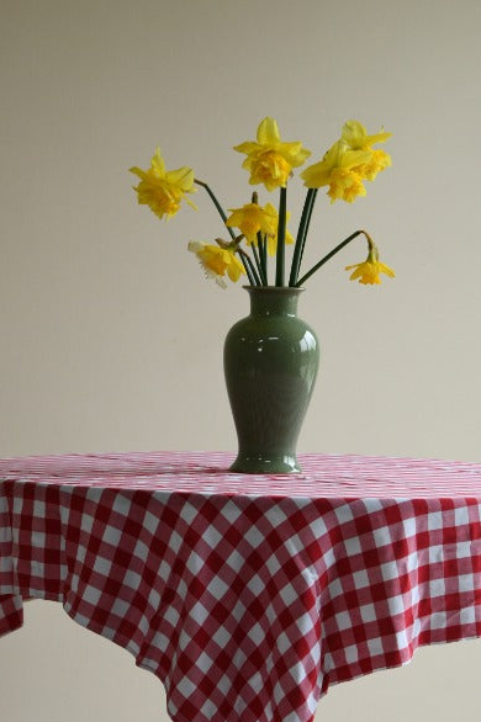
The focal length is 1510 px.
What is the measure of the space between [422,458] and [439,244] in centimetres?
49

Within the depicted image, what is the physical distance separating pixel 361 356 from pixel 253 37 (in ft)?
2.37

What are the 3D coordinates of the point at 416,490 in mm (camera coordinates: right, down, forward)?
(242, 179, 2076)

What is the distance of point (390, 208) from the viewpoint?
11.0ft

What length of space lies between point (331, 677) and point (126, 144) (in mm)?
1565

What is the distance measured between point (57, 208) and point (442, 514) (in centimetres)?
145

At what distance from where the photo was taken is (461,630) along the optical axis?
2014 millimetres

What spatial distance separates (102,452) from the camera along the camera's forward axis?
10.1ft

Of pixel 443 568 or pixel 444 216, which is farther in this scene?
pixel 444 216

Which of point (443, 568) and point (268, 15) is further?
point (268, 15)

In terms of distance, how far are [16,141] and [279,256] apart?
0.98 m

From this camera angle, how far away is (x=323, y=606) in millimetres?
1949

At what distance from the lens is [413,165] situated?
11.1 feet

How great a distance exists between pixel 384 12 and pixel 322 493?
65.4 inches

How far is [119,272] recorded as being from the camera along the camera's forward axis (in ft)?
10.5

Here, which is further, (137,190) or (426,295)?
(426,295)

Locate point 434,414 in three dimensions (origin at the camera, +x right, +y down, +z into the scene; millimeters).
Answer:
(433, 119, 3370)

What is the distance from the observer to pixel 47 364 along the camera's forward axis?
3.16 metres

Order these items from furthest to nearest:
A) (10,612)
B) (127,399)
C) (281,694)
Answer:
(127,399) > (10,612) > (281,694)

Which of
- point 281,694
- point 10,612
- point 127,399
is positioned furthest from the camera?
point 127,399

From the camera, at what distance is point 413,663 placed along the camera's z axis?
332 centimetres

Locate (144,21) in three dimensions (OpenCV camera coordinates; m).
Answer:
(-0.20, -0.71, 3.23)

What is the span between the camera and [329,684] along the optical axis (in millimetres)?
1972
